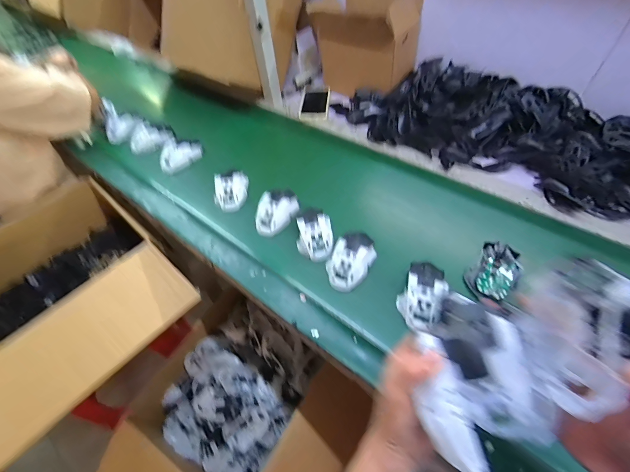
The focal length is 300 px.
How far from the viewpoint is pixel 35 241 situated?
0.858 meters

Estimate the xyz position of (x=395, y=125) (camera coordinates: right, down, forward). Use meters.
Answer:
(0.199, -0.275, 0.732)

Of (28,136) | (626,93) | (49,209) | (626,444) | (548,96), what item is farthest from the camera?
(49,209)

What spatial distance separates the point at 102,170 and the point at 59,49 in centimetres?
47.0

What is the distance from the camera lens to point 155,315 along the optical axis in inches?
23.78

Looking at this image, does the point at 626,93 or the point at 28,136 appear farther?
the point at 28,136

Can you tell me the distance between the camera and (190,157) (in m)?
0.731

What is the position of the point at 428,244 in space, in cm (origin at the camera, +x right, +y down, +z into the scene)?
(26.0, 2.0, 67.5)

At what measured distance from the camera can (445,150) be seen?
2.158 ft

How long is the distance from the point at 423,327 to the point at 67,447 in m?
1.296

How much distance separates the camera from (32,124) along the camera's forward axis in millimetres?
758

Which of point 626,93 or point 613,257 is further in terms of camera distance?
point 626,93

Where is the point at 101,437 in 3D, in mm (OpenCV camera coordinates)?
(-769, 725, 1064)

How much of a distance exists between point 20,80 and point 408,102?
2.957 feet

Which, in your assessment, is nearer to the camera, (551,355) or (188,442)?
(551,355)

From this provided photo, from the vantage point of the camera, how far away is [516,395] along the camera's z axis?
239mm

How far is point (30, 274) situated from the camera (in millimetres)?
818

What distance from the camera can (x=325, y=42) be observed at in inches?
34.20

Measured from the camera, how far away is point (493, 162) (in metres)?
0.662

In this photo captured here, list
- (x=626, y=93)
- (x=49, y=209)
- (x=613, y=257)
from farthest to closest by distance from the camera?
1. (x=49, y=209)
2. (x=626, y=93)
3. (x=613, y=257)

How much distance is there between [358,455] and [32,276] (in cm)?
98.9

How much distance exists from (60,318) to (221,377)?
0.372 m

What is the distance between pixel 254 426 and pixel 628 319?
736 mm
